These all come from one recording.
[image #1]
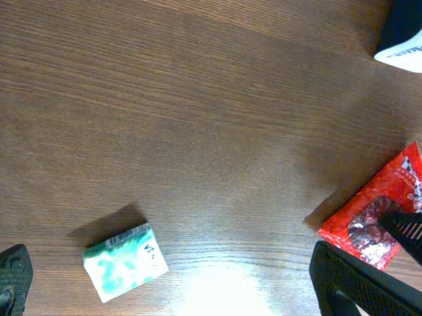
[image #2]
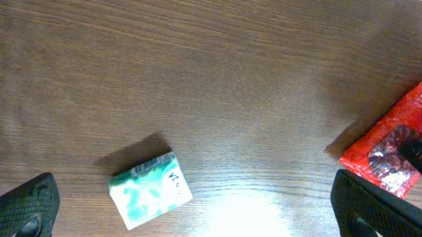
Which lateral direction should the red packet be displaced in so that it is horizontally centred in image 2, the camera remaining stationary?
left
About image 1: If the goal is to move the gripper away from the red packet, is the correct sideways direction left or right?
left
